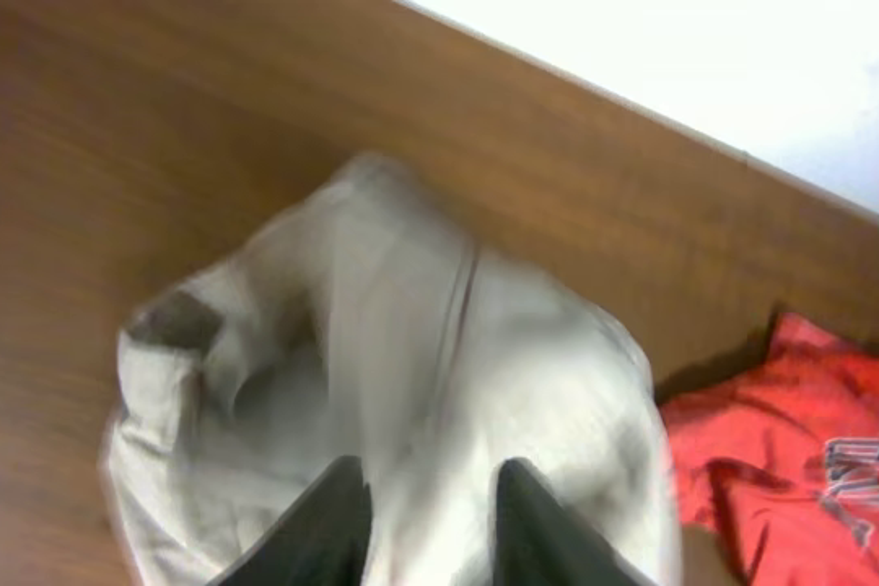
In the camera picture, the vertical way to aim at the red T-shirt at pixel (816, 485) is down.
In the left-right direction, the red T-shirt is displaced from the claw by 29.9 cm to the right.
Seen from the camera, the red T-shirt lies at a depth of 40.6 cm.
